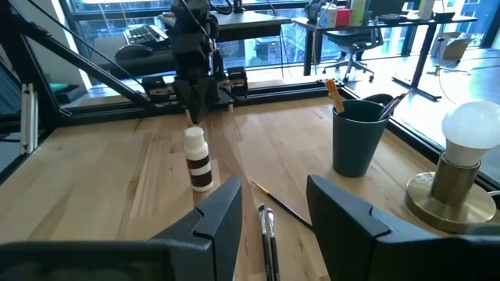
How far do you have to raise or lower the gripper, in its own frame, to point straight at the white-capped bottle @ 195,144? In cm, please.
down 7.2 centimetres

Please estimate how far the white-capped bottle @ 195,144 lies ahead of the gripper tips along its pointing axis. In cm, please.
22.7 centimetres

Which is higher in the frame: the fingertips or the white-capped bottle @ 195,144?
the white-capped bottle @ 195,144

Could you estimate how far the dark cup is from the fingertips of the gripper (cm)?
27.6 centimetres

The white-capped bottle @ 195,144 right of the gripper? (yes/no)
no

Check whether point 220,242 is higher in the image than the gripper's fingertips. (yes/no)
no

